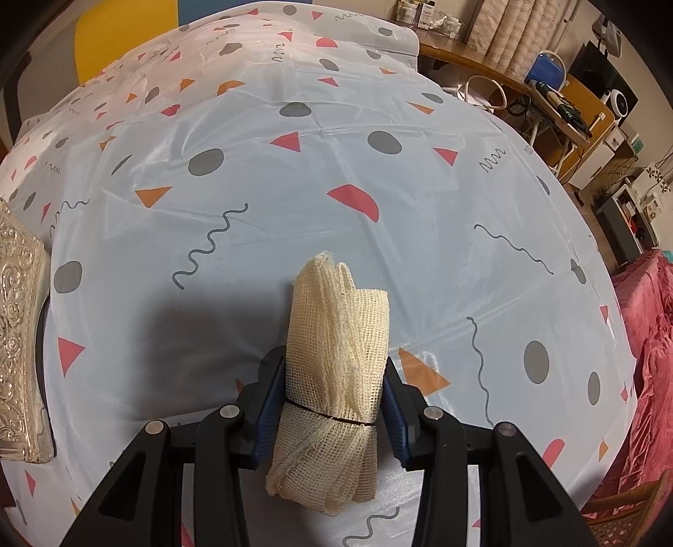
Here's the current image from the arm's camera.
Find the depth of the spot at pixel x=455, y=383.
approx. 128 millimeters
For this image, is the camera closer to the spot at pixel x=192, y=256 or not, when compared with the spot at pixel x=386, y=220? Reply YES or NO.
YES
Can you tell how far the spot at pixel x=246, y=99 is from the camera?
approx. 192 millimeters
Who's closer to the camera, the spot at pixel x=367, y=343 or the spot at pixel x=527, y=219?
the spot at pixel x=367, y=343
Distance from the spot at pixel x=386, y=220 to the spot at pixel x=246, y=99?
approx. 189 millimeters
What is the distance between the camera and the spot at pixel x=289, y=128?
approx. 193 millimeters
